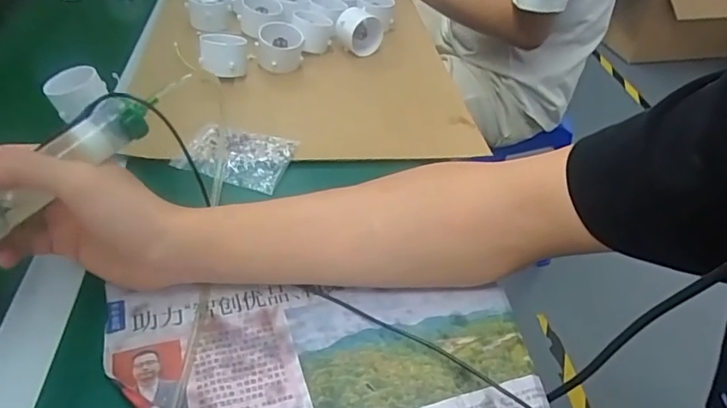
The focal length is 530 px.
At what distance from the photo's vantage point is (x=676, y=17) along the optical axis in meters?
2.09

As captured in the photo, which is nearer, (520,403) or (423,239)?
(520,403)

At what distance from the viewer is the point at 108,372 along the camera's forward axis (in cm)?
31.3

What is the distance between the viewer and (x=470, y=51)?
1013 millimetres

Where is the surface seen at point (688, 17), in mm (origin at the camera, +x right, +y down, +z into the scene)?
(1292, -740, 2118)

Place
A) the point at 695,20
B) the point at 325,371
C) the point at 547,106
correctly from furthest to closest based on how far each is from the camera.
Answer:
the point at 695,20 > the point at 547,106 > the point at 325,371

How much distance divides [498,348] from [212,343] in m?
0.19

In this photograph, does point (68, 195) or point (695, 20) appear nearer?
point (68, 195)

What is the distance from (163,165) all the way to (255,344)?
199mm

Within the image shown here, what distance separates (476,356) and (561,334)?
972 mm

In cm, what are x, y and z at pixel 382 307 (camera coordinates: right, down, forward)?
(1.4, 7.3, 37.9)

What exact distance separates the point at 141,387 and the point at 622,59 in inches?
90.55

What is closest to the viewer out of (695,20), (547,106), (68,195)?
(68,195)

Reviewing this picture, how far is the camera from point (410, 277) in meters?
0.38

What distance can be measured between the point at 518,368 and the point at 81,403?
26.6cm

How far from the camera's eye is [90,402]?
30.6cm

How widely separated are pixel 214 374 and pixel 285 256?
0.278 feet

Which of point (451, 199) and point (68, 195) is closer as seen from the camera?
point (68, 195)

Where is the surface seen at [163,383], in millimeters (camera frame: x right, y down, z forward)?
(-119, 107, 318)

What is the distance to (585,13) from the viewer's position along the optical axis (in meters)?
0.96

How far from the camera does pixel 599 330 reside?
3.972 feet

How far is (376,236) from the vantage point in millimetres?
364

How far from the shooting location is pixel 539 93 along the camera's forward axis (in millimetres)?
1007
